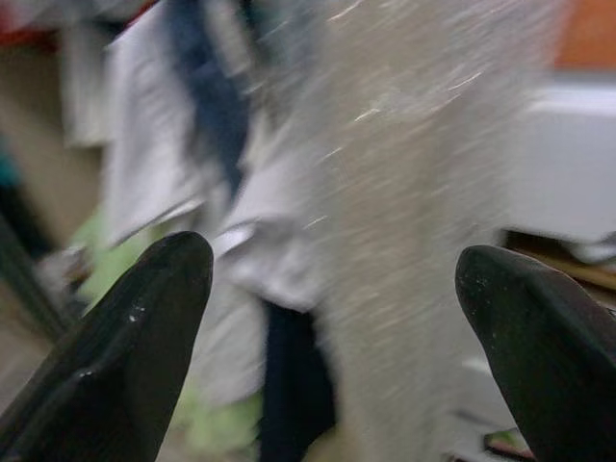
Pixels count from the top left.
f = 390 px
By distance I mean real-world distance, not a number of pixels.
How far is the spot at (190, 340) located from the spot at (577, 441)? Use a full sentence.
The spot at (190, 340) and the spot at (577, 441) are 75 millimeters apart.
What depth does the camera see the spot at (590, 359) at? Use a full sentence.
The camera sees the spot at (590, 359) at a depth of 58 millimeters.
Assess if the spot at (204, 270) is at a larger distance from the camera than the spot at (149, 355).
Yes
